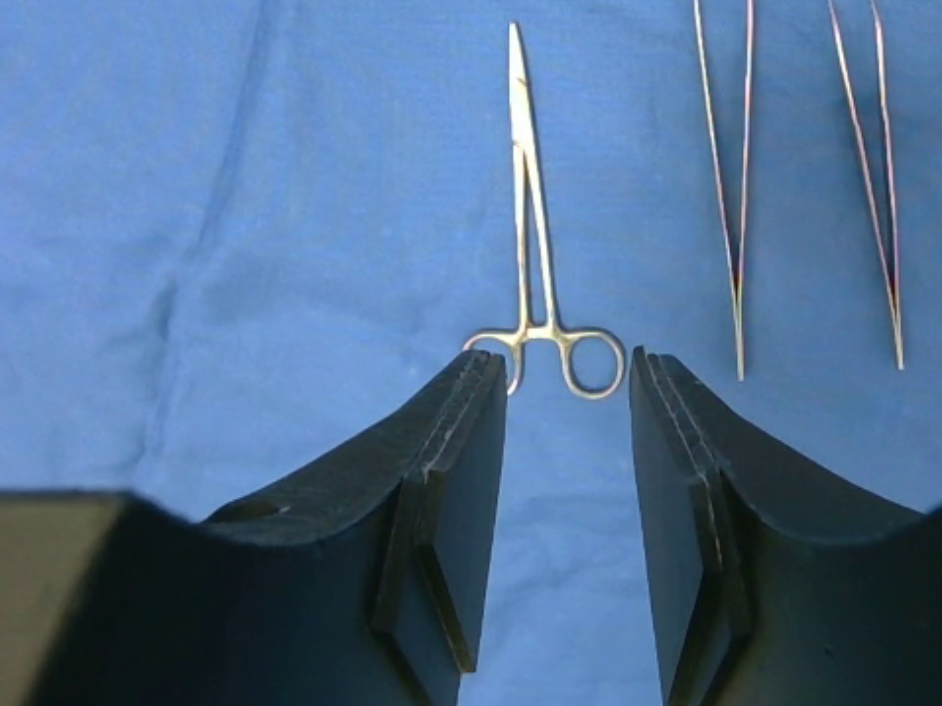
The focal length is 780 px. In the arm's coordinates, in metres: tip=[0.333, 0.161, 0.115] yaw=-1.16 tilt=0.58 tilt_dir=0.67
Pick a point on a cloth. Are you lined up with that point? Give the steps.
Cloth: pixel (229, 8)
Spot straight below the gripper: (613, 217)
Gap right in the picture ≈ -0.126 m
Gap up in the picture ≈ 0.065 m
Picture right, in the arm's axes = (cos(yaw), sin(yaw)) = (cos(-1.16), sin(-1.16)) = (0.399, -0.917)
Picture up, in the arm's axes = (-sin(yaw), cos(yaw)) = (0.917, 0.399)
Move = gap right · picture right + gap up · picture up = -0.126 · (0.399, -0.917) + 0.065 · (0.917, 0.399) = (0.009, 0.141) m
Goal = tip + move = (0.333, 0.161) + (0.009, 0.141) = (0.342, 0.302) m
Distance to move = √(0.009² + 0.141²) = 0.141 m
Lined up (within 0.02 m)? 0.141 ≥ 0.02, so no
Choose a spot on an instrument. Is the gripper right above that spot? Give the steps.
Instrument: pixel (529, 174)
Spot straight below the gripper: (613, 217)
Gap right in the picture ≈ -0.027 m
Gap up in the picture ≈ 0.013 m
Picture right, in the arm's axes = (cos(yaw), sin(yaw)) = (cos(-1.16), sin(-1.16)) = (0.399, -0.917)
Picture up, in the arm's axes = (-sin(yaw), cos(yaw)) = (0.917, 0.399)
Move = gap right · picture right + gap up · picture up = -0.027 · (0.399, -0.917) + 0.013 · (0.917, 0.399) = (0.001, 0.030) m
Goal = tip + move = (0.333, 0.161) + (0.001, 0.030) = (0.334, 0.191) m
Distance to move = √(0.001² + 0.030²) = 0.030 m
Lined up (within 0.02 m)? 0.030 ≥ 0.02, so no
